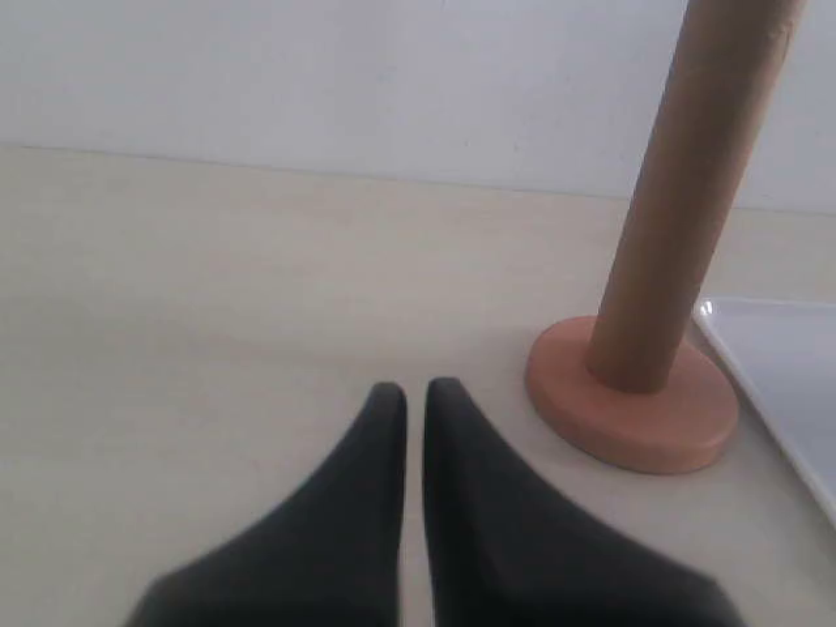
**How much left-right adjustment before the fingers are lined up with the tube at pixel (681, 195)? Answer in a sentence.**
Relative to the jaws, the side-to-side position of the tube at pixel (681, 195) is 131 mm to the right.

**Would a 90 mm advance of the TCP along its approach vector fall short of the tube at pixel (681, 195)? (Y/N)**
Y

